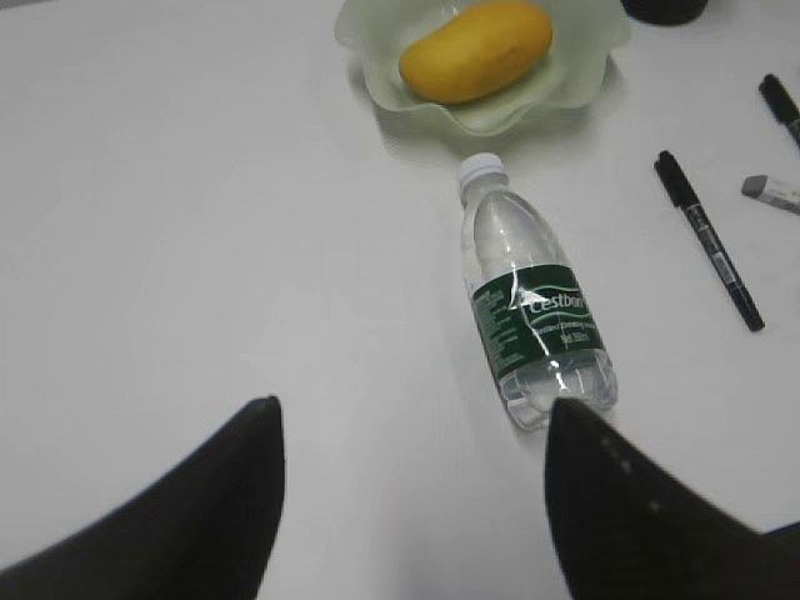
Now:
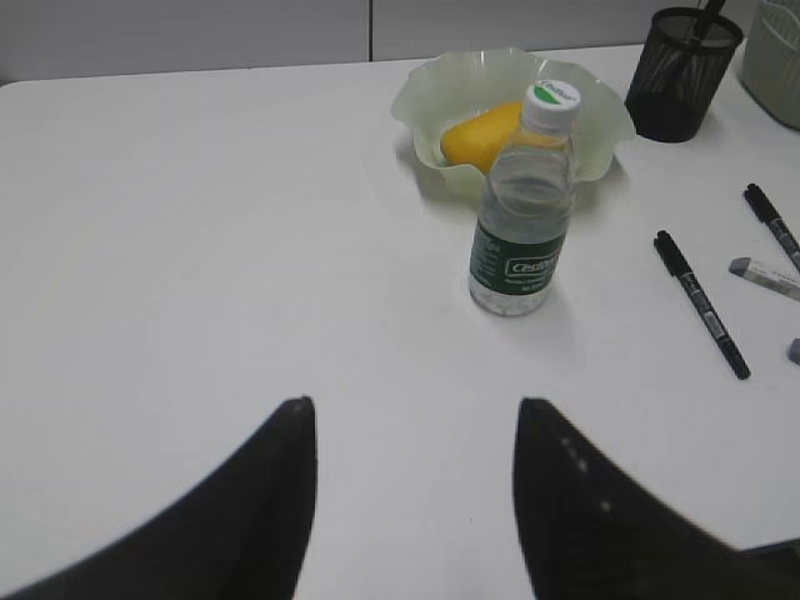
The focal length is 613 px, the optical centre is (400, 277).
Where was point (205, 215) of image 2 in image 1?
[134, 190]
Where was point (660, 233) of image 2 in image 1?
[662, 154]
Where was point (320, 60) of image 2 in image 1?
out of view
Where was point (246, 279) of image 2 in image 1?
[192, 270]
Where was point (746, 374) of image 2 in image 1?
[760, 326]
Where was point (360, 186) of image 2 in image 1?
[311, 129]
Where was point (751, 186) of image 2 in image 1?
[769, 78]
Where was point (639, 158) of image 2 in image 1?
[636, 50]
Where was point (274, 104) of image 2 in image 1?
[198, 24]
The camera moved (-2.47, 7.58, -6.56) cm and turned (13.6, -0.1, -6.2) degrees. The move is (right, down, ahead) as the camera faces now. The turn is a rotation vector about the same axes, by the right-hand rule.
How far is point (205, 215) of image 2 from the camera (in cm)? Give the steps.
In image 1: (134, 190)
Lens distortion: small
Corrected for the turn = (134, 190) rotated by (-13.6, 0.1, 6.2) degrees = (141, 308)
Shift in y = 308 − 215 = 93 px
Pixels from centre = 308 − 277 = 31 px
Depth = (focal length × move down − pixels from centre × move ahead) ÷ shift = (613 × 7.58 − 31 × (-6.56)) ÷ 93 = (4646.54 − (-203.36)) ÷ 93 = 4849.9 ÷ 93 = 52.1 cm
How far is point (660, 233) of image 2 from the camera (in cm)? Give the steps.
In image 1: (662, 154)
Lens distortion: small
Corrected for the turn = (662, 154) rotated by (-13.6, 0.1, 6.2) degrees = (663, 329)
Shift in y = 329 − 233 = 96 px
Pixels from centre = 329 − 277 = 52 px
Depth = (focal length × move down − pixels from centre × move ahead) ÷ shift = (613 × 7.58 − 52 × (-6.56)) ÷ 96 = (4646.54 − (-341.12)) ÷ 96 = 4987.66 ÷ 96 = 52.0 cm
